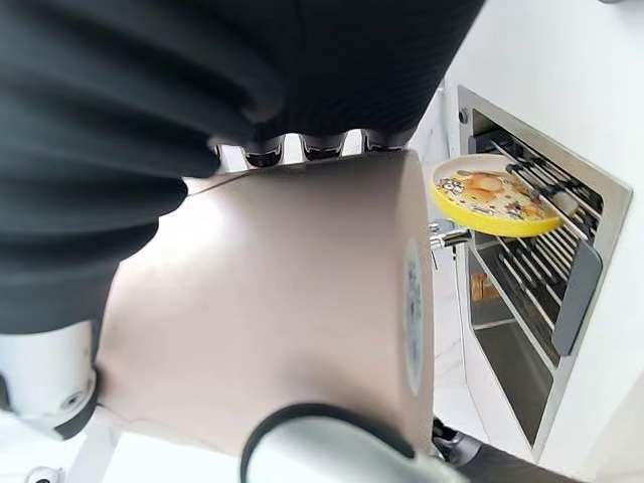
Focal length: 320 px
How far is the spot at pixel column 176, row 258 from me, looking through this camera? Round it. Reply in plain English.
Around 9 centimetres.
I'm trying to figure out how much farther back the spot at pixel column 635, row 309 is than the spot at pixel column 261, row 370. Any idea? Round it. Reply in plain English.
Something like 21 centimetres.
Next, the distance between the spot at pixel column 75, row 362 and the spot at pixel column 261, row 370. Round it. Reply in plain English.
Straight line: 5 centimetres.
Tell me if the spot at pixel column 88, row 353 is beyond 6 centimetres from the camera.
yes
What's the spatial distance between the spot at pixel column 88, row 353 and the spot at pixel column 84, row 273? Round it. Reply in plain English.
The distance is about 3 centimetres.
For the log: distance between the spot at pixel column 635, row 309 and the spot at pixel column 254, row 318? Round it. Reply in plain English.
approx 37 centimetres
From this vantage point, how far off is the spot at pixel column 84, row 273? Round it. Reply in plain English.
6 centimetres or so.
